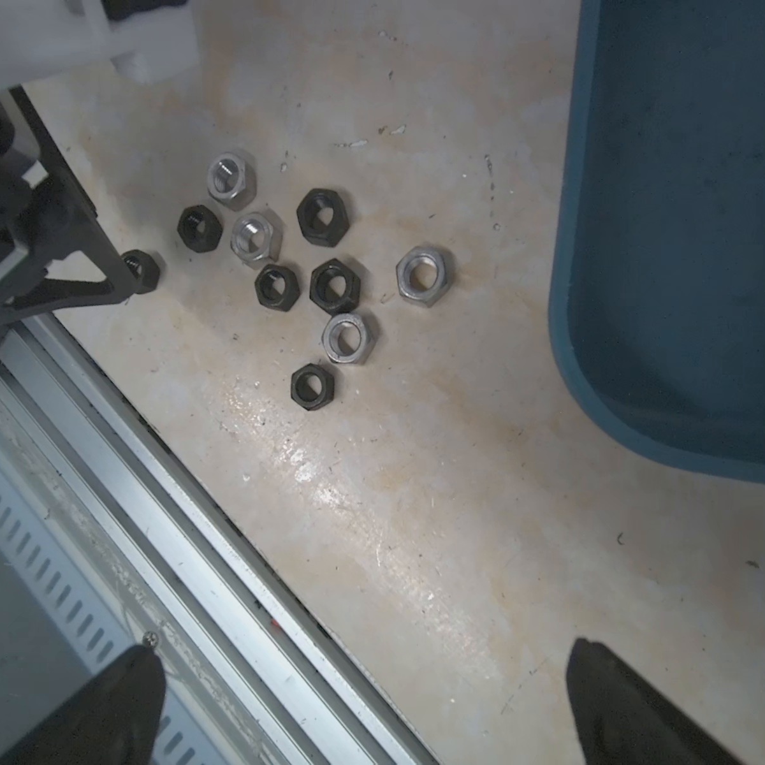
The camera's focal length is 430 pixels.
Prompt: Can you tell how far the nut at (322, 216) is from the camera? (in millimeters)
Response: approx. 229 millimeters

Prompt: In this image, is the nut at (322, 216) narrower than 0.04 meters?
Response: yes

